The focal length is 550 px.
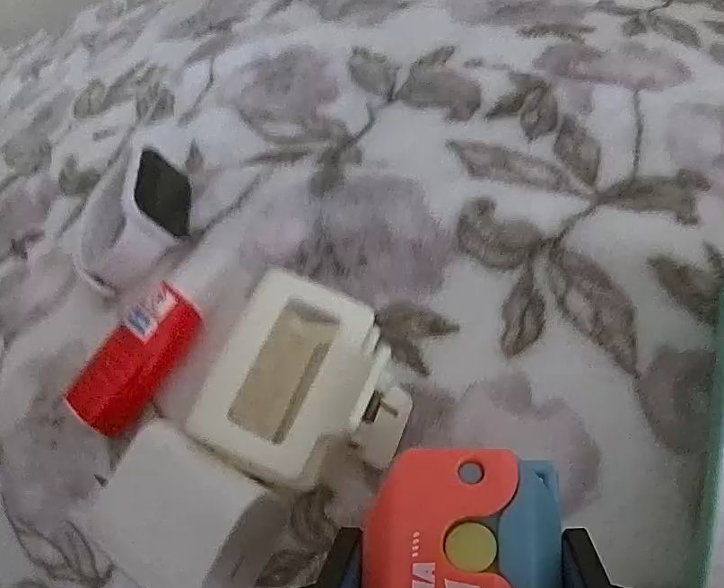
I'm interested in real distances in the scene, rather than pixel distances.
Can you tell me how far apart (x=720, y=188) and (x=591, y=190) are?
0.05 m

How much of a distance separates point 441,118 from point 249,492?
16.3 cm

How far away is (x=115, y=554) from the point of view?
123 mm

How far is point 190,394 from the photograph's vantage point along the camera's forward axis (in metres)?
0.17

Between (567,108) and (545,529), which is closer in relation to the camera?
(545,529)

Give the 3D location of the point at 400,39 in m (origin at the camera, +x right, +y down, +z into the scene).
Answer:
(0.015, -0.131, 0.263)

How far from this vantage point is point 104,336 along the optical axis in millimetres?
200

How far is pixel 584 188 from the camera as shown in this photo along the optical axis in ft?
0.60

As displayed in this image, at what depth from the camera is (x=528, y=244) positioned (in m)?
0.17

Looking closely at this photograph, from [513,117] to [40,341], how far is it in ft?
0.71

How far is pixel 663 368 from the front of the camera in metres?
0.14

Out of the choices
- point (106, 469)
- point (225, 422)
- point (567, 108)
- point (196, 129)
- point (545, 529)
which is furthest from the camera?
point (196, 129)

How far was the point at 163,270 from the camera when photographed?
209mm

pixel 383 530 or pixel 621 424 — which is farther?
pixel 621 424

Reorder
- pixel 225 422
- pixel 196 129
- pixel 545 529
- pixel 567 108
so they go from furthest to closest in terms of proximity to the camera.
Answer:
1. pixel 196 129
2. pixel 567 108
3. pixel 225 422
4. pixel 545 529

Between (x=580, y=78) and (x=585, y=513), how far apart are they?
18.3 centimetres

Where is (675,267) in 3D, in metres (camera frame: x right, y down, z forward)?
(0.096, -0.012, 0.153)

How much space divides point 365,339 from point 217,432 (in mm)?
46

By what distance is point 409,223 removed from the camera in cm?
18.1

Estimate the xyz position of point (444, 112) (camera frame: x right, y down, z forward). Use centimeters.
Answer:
(3.2, -7.6, 22.1)

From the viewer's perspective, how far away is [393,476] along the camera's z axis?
0.346ft

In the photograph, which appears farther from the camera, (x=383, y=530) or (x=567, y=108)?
(x=567, y=108)
